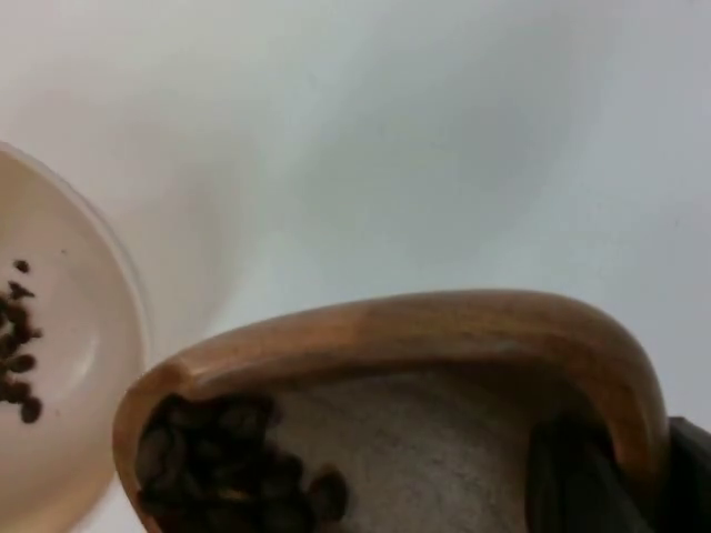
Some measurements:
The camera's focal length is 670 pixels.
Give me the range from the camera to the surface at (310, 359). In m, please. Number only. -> 0.109
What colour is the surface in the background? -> The surface is white or pale grey.
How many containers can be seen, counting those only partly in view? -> There are two containers in view.
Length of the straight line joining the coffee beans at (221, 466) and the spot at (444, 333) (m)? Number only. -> 0.051
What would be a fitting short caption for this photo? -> Dark beans divided between two containers
